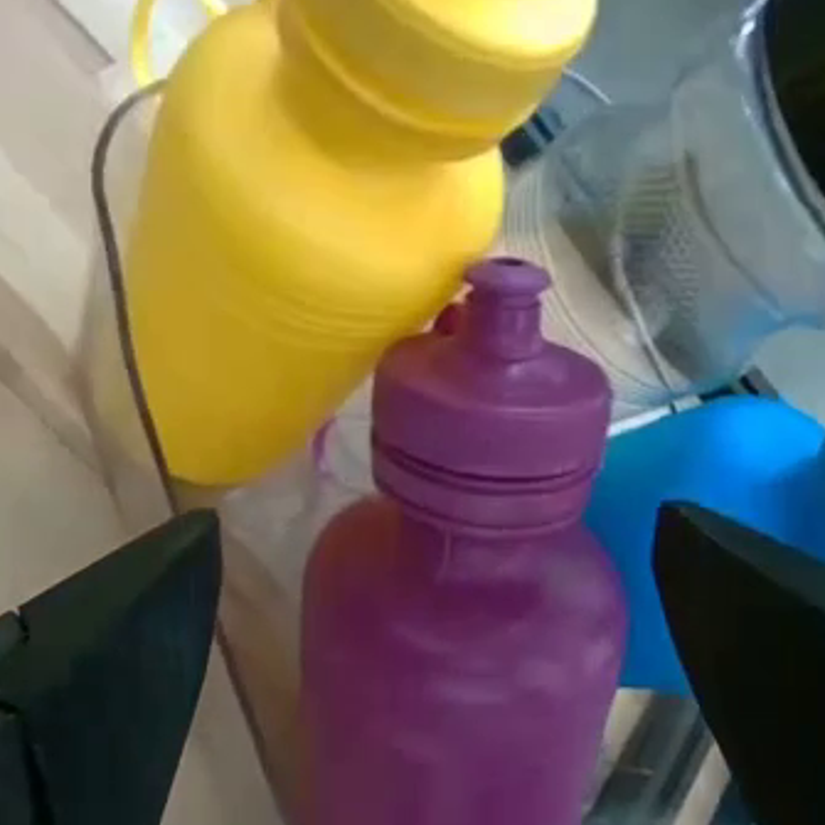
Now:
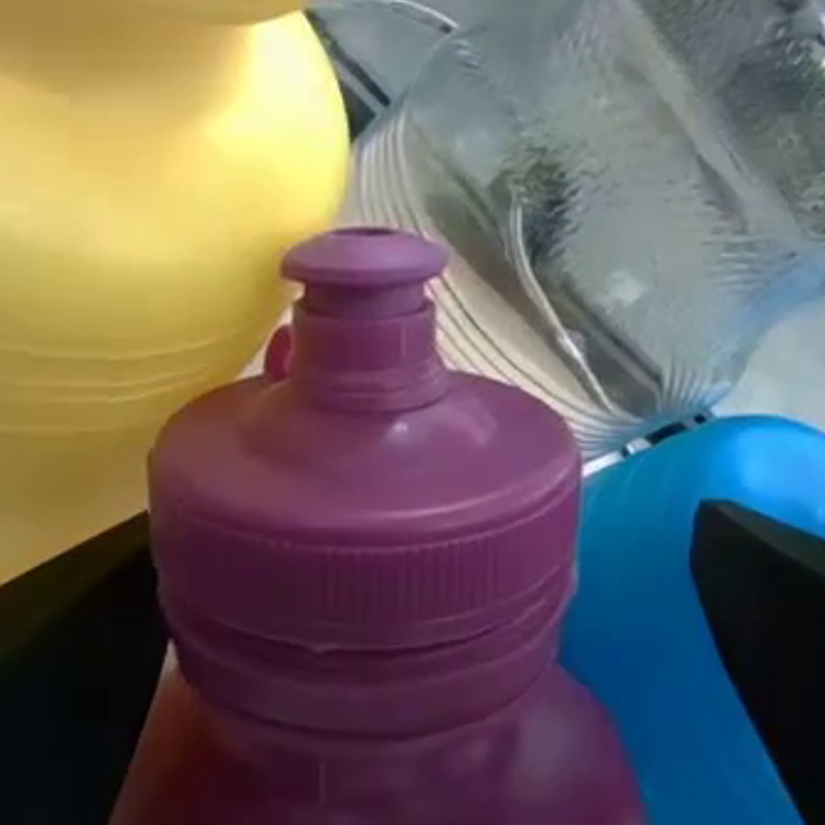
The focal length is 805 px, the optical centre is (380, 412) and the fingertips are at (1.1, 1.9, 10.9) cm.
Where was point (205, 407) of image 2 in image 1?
[407, 345]
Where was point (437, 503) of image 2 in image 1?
[528, 406]
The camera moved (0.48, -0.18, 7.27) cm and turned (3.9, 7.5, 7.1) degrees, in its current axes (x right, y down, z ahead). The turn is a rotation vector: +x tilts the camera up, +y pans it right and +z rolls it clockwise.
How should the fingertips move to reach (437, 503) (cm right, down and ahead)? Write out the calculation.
Match in image 1: (528, 406)
Lens distortion: small
Corrected for the turn = (528, 406) rotated by (-3.9, -7.5, -7.1) degrees = (423, 449)
Shift in y = 449 − 503 = -54 px
Pixels from centre = 449 − 412 = 37 px
Depth = (focal length × move down − pixels from centre × move ahead) ÷ shift = (805 × (-0.18) − 37 × 7.27) ÷ (-54) = (-144.9 − 268.99) ÷ (-54) = -413.89 ÷ (-54) = 7.7 cm
Right of the camera = (x − centre x) × depth ÷ focal length = (437 − 380) × 7.7 ÷ 805 = 0.5 cm
Down from the camera = (y − centre y) × depth ÷ focal length = (503 − 412) × 7.7 ÷ 805 = 0.9 cm
From the fingertips = (right, down, depth) − fingertips = (0.5, 0.9, 7.7) − (1.1, 1.9, 10.9) = (-0.6, -1.0, -3.2) cm
Between the fingers? no
